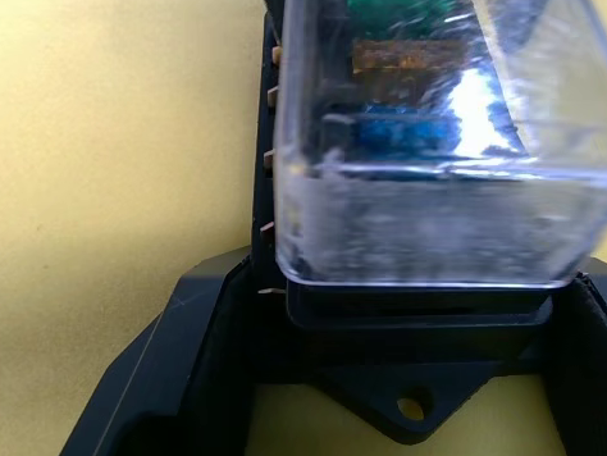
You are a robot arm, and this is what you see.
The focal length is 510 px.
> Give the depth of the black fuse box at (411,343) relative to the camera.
7.4 centimeters
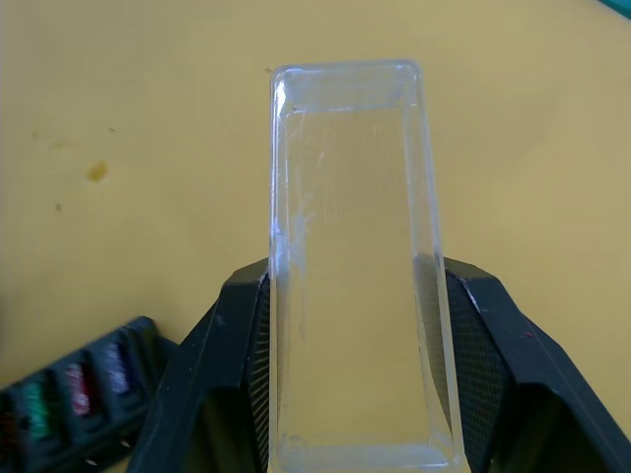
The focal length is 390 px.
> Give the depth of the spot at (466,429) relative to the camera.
7.1 centimeters
